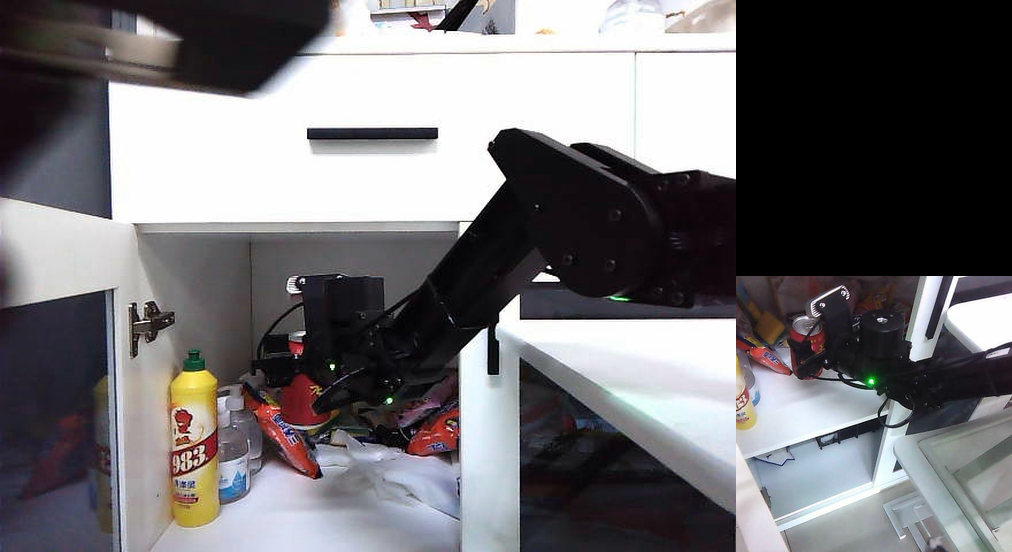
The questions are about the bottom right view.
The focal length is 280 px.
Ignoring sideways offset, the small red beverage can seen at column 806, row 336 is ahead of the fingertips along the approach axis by 43.6 cm.
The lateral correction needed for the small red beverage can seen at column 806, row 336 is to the left.
